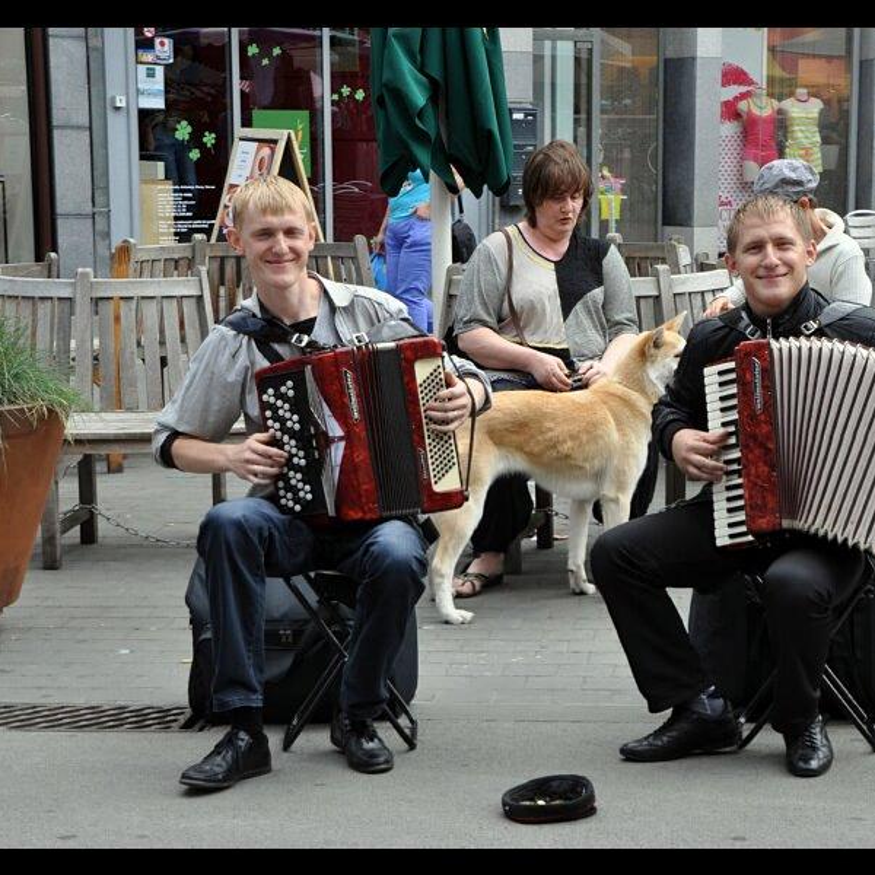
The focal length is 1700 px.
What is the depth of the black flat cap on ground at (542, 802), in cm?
432.0
